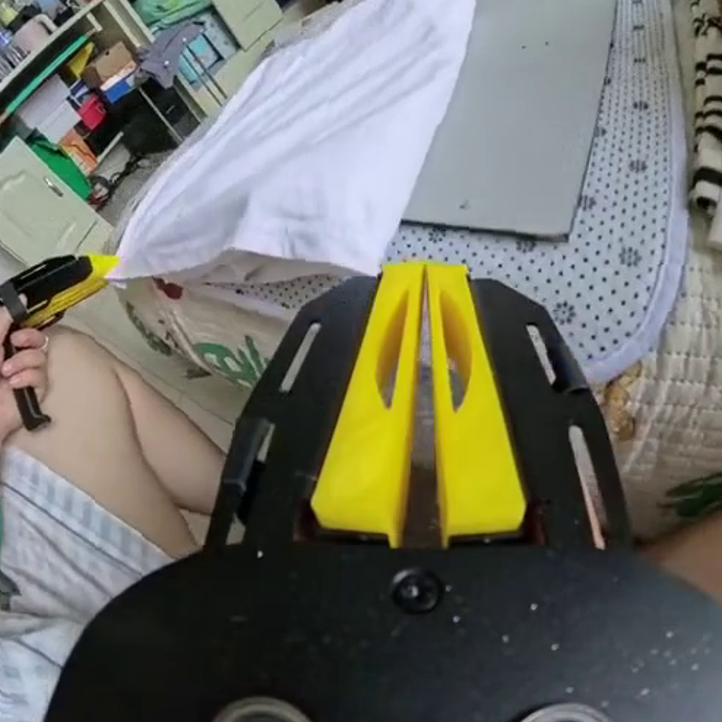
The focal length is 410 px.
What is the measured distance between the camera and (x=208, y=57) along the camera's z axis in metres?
1.961

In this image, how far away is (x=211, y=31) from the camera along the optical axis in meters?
1.863

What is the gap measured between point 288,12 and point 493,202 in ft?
9.751

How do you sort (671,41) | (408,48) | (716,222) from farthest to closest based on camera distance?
(408,48) → (671,41) → (716,222)

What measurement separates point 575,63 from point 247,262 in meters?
0.292

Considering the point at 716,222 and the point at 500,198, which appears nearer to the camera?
the point at 716,222

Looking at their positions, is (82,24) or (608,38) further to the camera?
(82,24)

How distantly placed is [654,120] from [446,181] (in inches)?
5.50

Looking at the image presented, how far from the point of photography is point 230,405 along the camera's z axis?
0.879 m

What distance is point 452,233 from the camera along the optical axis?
8.52 inches

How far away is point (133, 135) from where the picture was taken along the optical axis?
2.025 metres

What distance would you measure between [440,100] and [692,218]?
193mm

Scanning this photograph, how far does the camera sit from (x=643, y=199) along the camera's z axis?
0.167 m

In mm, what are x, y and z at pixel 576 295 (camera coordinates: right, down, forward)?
(100, -28, 173)

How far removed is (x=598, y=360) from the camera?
169 mm

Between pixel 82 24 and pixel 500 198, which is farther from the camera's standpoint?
pixel 82 24

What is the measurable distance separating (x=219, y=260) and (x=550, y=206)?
0.231 m

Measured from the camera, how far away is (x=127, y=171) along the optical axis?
223.8 centimetres

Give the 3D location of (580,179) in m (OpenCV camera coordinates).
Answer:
(0.119, -0.096, 0.188)

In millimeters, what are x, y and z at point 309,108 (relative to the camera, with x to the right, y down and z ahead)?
(-51, -216, 317)

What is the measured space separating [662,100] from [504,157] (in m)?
0.118

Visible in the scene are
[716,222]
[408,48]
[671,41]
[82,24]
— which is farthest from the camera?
[82,24]

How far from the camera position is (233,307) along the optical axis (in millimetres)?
327
